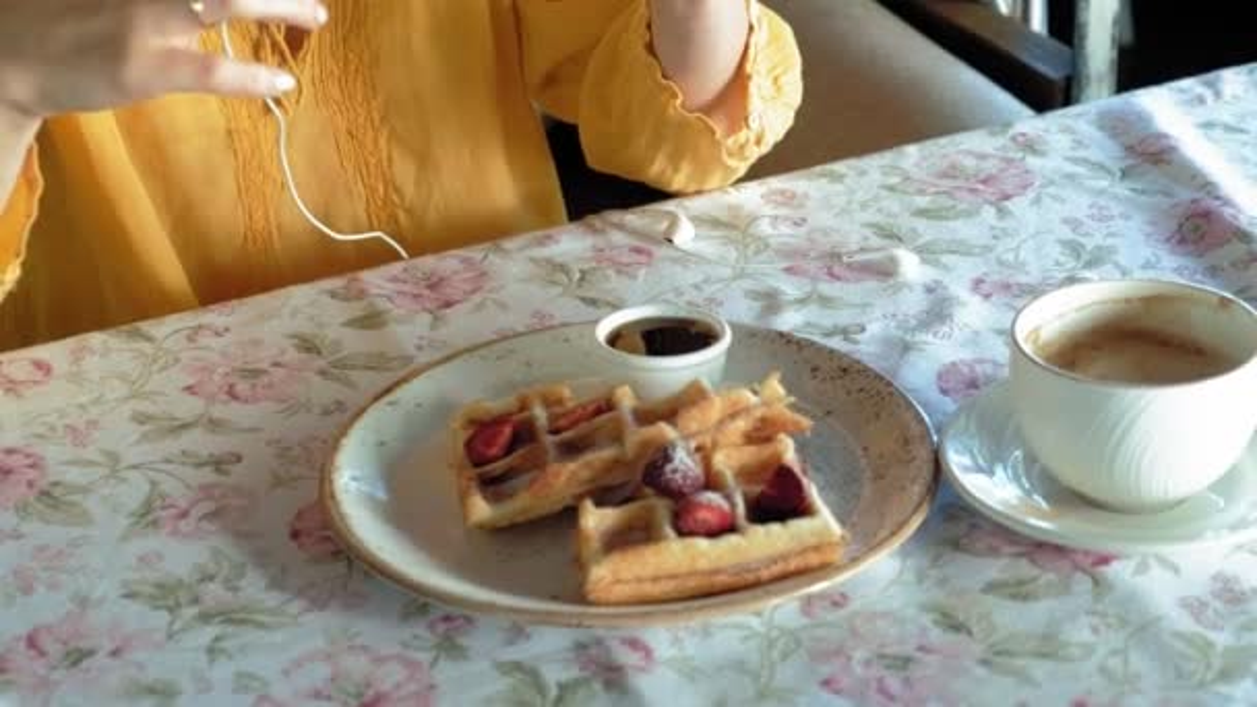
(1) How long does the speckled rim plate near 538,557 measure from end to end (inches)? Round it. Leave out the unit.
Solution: 11
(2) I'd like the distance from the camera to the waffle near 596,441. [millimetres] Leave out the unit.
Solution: 1040
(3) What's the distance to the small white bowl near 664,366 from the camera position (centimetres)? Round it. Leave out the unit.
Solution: 108
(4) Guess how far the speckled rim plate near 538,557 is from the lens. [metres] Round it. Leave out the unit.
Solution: 1.01
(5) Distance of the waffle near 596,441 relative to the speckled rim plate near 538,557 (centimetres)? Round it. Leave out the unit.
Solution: 6
